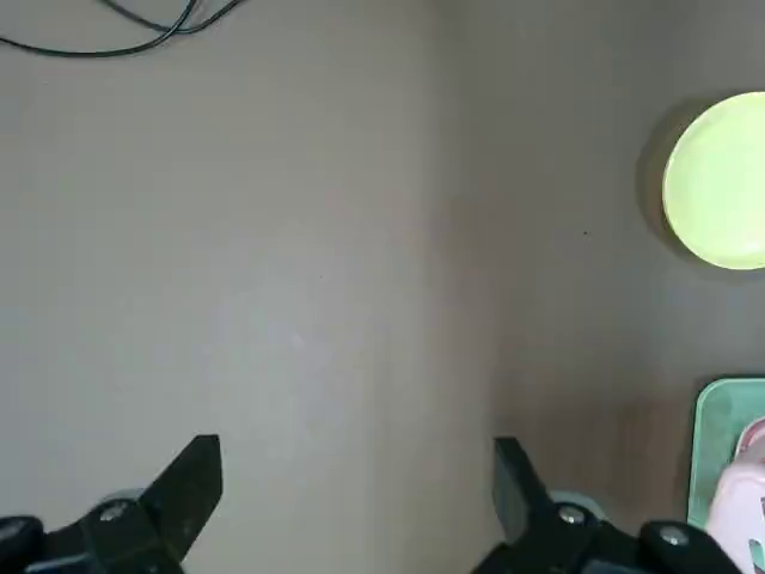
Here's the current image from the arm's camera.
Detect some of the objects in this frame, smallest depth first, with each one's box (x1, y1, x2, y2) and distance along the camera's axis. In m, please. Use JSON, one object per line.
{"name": "yellow-green plate", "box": [663, 92, 765, 269], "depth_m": 0.505}
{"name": "green tray", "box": [687, 378, 765, 527], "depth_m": 0.541}

